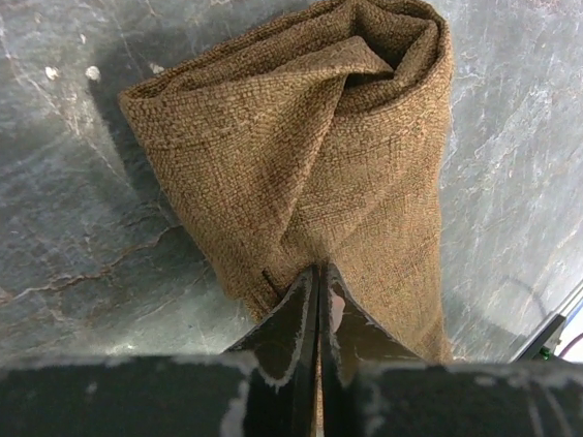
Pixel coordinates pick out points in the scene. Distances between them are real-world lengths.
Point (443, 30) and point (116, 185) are 91 millimeters apart.
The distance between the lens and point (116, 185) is 103 millimeters.
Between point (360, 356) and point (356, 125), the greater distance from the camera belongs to point (356, 125).
